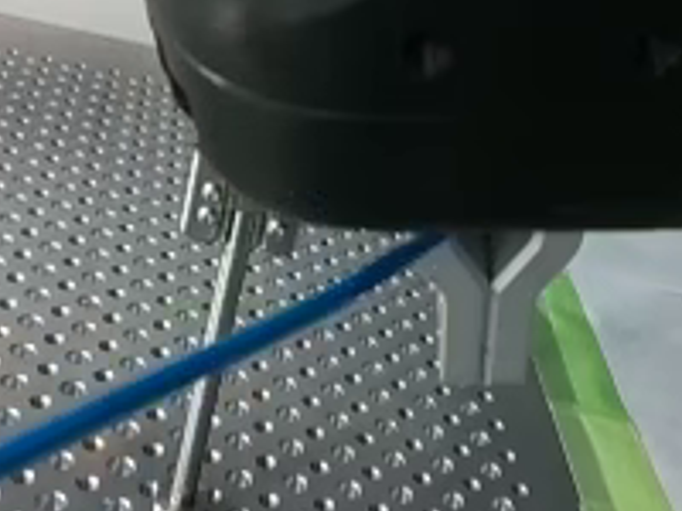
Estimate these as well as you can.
1. Is the thin post at 192,437 in front of the surface at 80,199, as seen from the camera? Return a boolean.
True
2. Now find how far the surface at 465,434 is from the thin post at 192,437. Use inches. Roughly is fine.
My estimate is 5 in.
3. Looking at this photo, what's the depth of the surface at 305,270 in inches? Roughly is fine.
20 in or so.
